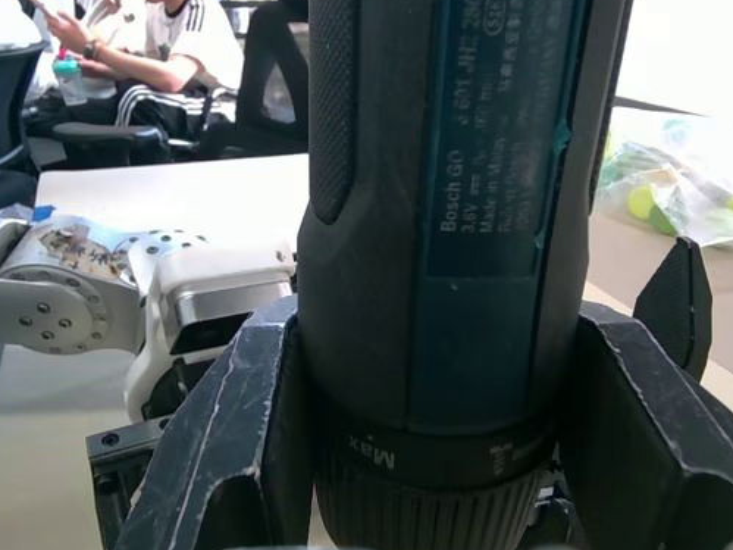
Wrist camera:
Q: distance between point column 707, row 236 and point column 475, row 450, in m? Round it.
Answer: 0.47
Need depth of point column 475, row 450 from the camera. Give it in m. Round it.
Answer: 0.07
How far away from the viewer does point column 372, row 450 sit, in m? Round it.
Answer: 0.07
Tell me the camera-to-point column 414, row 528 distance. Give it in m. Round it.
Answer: 0.08
